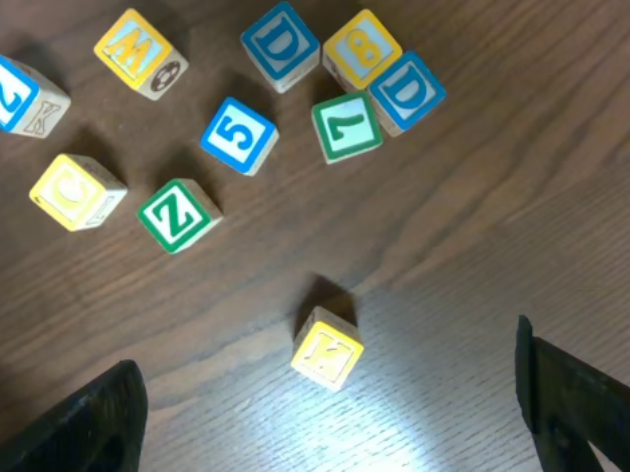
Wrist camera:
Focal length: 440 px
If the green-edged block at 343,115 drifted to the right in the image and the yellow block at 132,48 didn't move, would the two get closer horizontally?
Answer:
No
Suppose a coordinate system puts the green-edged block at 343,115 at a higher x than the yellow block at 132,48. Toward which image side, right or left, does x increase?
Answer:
Right
